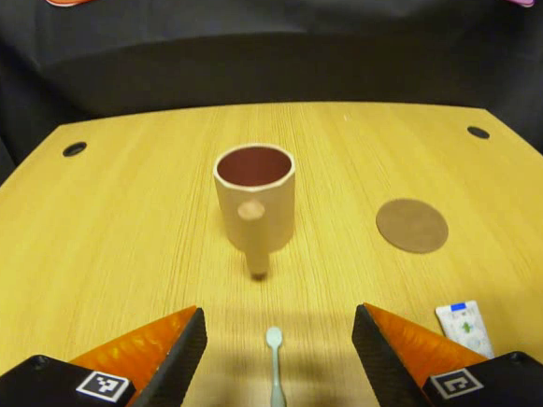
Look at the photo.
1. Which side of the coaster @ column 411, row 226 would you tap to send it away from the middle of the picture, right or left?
left
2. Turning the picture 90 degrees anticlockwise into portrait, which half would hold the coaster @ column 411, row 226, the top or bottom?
top
